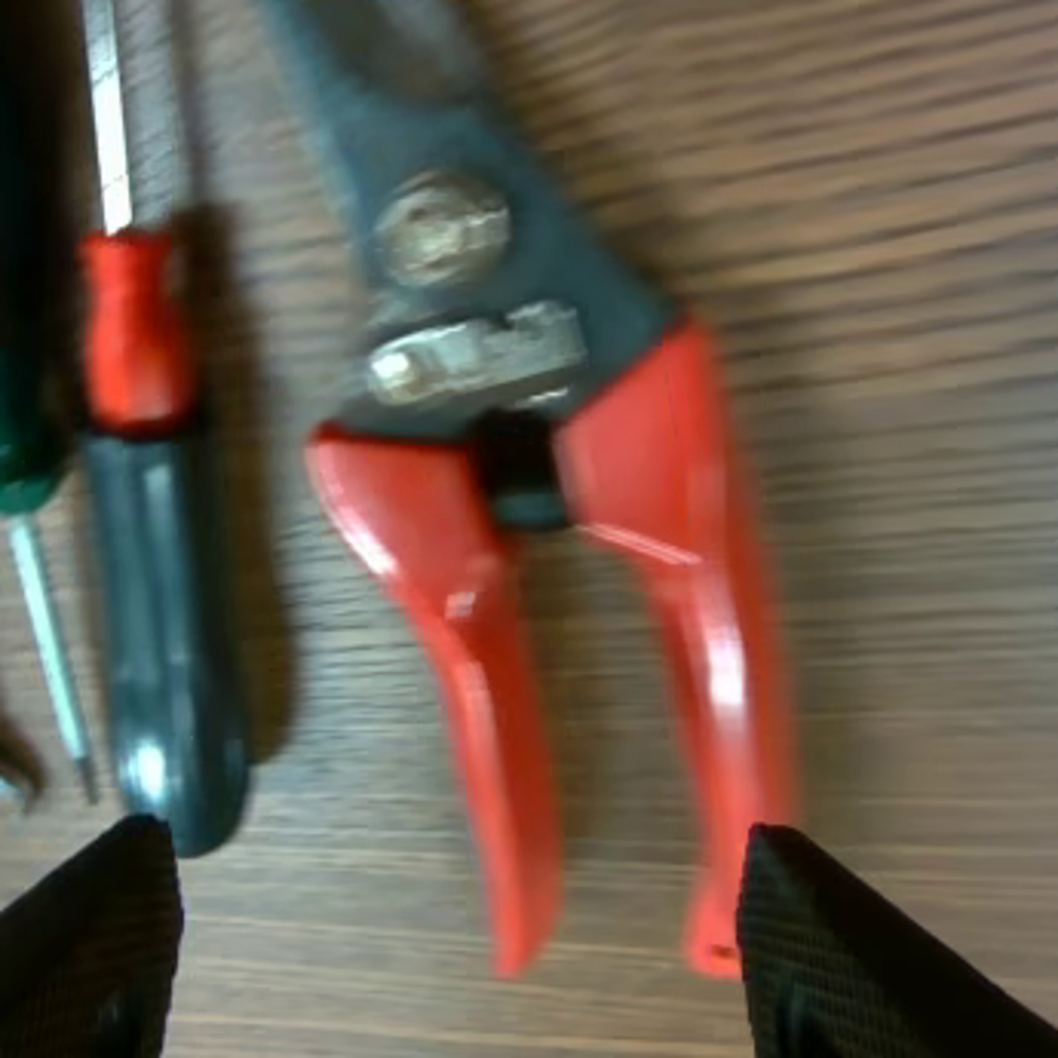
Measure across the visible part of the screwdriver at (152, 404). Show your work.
Real size ≈ 1.4 cm
Edge pixels: (89, 410), (202, 400)
Size in pixels = sqrt((202 - 89)^2 + (410 - 400)^2) = 113 px
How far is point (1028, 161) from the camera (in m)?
0.10
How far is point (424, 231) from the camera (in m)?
0.11
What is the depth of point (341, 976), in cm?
19.3
